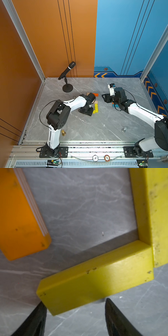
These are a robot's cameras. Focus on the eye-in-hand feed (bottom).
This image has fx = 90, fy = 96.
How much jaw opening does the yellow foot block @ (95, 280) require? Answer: roughly 3.2 cm
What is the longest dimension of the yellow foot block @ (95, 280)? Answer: roughly 9.0 cm
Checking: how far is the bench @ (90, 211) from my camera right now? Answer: roughly 6.7 cm
